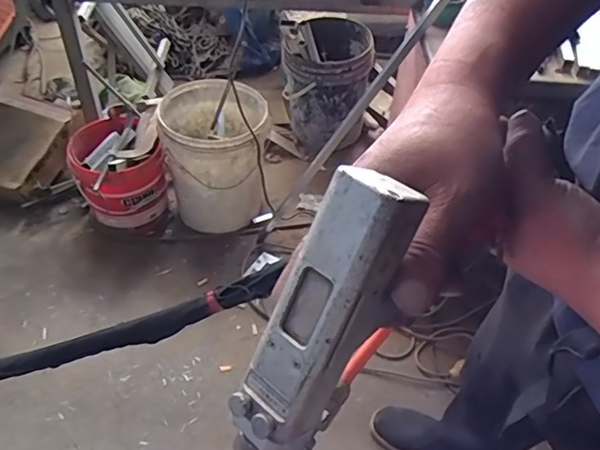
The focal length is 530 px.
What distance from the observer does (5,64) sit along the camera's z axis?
6.977ft

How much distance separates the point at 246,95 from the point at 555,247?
132.0 centimetres

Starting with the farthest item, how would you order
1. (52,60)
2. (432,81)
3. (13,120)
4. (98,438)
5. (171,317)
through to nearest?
(52,60), (13,120), (98,438), (171,317), (432,81)

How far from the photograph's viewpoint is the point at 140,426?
3.934 ft

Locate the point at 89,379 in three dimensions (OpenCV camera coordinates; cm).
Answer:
(-49.4, 36.2, 126.0)

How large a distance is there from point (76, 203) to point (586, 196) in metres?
1.619

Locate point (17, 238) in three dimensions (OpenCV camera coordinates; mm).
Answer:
(-820, 38, 1563)

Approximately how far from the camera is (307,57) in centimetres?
163.1

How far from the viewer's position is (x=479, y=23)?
11.34 inches

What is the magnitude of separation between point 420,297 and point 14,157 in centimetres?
165.3

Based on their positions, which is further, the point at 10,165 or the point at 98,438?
the point at 10,165

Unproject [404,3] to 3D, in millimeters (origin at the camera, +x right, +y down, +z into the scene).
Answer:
(236, -498, 1188)

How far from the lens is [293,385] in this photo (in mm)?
232

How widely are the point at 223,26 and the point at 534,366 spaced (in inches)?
80.39

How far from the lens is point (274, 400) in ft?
0.786

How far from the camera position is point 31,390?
1222 millimetres

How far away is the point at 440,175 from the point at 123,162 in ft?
4.172

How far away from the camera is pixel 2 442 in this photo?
116.1cm

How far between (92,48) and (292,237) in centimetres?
131.3

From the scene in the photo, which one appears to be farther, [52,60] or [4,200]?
[52,60]

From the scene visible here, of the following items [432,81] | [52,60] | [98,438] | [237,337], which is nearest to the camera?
[432,81]

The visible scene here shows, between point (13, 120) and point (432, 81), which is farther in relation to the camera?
point (13, 120)

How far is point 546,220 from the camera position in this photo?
11.52 inches
